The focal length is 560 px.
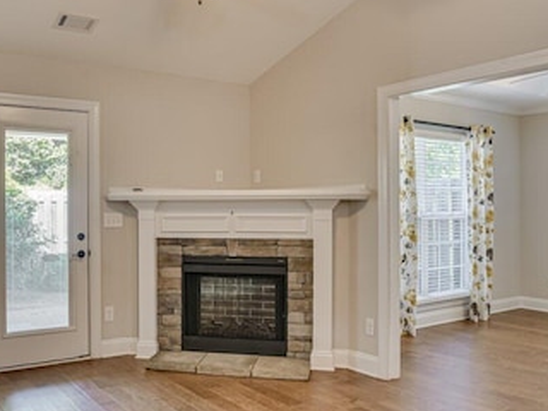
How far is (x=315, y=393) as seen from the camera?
3.88m

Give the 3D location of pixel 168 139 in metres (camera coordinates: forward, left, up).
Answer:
(4.93, 0.96, 0.60)

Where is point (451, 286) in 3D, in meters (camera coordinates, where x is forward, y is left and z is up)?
(6.62, -1.95, -0.91)

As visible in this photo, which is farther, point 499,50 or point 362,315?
point 362,315

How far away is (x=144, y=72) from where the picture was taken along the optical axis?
4.76 meters

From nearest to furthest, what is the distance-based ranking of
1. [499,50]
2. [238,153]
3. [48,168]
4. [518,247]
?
1. [499,50]
2. [48,168]
3. [238,153]
4. [518,247]

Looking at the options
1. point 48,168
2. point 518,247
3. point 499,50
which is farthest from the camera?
point 518,247

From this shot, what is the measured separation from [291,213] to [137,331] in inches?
65.9

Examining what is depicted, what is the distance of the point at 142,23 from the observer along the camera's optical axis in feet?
13.5

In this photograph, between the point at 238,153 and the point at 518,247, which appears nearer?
the point at 238,153

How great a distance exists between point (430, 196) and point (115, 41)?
151 inches

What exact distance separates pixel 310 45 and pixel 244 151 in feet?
4.00

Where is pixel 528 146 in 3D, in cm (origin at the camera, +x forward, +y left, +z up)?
(743, -310, 74)

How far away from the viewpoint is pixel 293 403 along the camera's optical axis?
366cm

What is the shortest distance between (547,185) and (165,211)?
494cm

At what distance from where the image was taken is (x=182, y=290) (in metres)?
4.63

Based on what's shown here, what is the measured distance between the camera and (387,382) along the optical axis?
4.18 metres

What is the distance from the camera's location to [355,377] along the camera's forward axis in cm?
427

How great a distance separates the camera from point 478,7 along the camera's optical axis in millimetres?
3636

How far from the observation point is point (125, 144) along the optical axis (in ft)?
15.3

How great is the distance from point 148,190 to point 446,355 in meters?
2.92

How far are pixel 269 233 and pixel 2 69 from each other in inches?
97.0
